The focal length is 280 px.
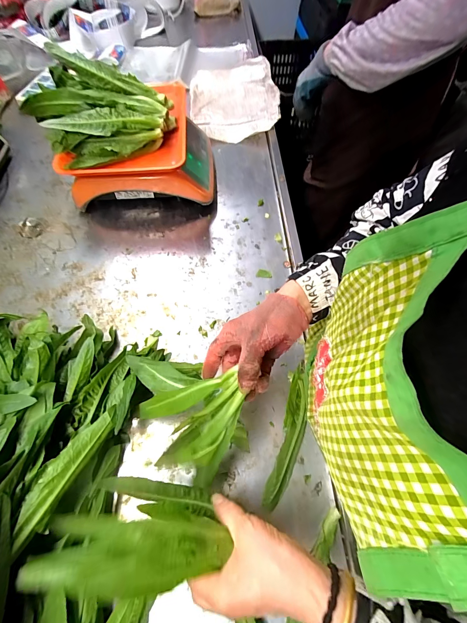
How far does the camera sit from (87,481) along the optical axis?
355 millimetres

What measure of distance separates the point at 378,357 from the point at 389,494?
8.0 centimetres

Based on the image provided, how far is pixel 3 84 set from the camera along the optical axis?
0.789 m

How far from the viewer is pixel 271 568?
0.248m

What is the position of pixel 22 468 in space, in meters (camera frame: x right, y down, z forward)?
(-0.222, 0.165, 0.298)

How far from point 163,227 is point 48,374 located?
363 millimetres

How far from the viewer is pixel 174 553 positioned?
0.245 metres

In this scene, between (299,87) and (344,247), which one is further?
(299,87)

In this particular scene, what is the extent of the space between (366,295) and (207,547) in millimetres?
270

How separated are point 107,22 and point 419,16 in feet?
3.162

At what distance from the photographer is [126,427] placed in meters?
0.416

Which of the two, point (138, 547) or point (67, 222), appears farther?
point (67, 222)

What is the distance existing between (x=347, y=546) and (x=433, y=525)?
0.289 metres

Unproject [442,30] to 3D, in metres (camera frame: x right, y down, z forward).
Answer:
(0.291, -0.392, 0.396)

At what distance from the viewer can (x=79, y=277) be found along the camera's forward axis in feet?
1.757

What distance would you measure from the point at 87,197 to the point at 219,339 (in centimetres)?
43.1

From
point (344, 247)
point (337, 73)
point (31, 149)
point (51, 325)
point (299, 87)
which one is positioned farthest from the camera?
point (31, 149)

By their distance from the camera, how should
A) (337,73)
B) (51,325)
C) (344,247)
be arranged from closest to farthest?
(344,247)
(51,325)
(337,73)

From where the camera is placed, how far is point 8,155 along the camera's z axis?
680 millimetres

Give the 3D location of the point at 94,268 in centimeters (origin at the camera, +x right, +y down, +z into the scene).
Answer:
(-26.6, -8.3, 54.5)

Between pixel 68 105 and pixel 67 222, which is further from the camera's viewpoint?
pixel 67 222

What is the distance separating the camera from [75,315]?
498 millimetres

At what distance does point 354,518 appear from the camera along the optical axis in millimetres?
199
